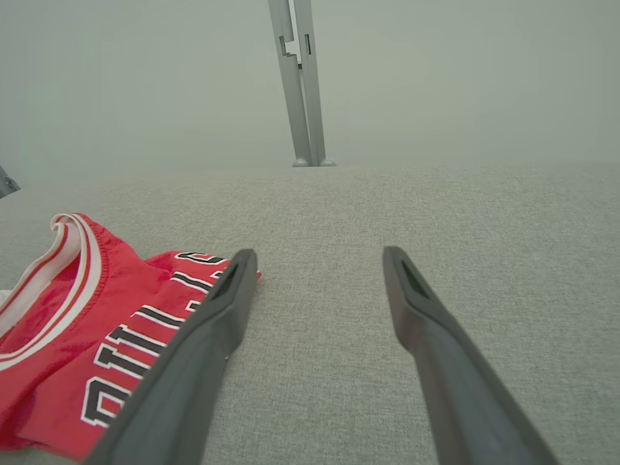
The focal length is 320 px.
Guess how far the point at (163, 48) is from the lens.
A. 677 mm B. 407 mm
A.
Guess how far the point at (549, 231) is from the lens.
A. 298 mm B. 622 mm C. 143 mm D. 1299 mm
A.
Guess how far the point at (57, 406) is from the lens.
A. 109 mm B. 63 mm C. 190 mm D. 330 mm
C.
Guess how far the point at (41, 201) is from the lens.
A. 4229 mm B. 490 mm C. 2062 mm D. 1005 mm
B.
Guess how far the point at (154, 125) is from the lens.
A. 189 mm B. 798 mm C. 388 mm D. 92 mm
B.
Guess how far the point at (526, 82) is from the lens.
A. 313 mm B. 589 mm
B.
